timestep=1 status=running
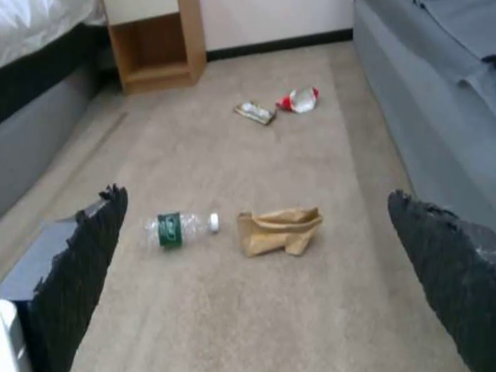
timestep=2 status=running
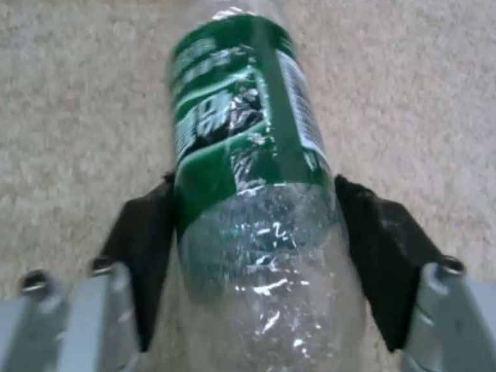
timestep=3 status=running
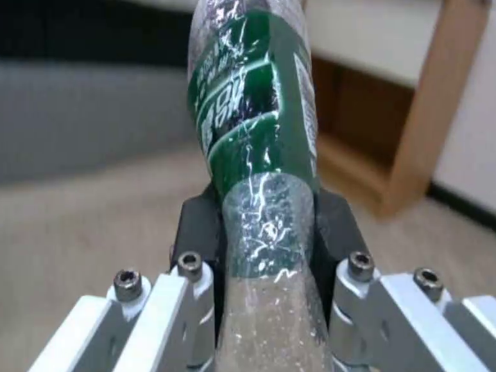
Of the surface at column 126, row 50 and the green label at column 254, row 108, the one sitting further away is the surface at column 126, row 50.
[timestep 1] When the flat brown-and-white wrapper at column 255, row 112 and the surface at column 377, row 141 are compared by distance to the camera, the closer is the surface at column 377, row 141.
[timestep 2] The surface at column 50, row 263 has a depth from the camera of 12.1 centimeters.
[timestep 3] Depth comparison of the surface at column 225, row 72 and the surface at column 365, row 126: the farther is the surface at column 365, row 126.
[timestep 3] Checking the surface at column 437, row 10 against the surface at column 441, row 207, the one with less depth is the surface at column 437, row 10.
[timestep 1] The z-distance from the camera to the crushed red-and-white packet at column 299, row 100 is 120.5 centimeters.
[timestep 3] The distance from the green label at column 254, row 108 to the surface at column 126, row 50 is 72.0 centimeters.
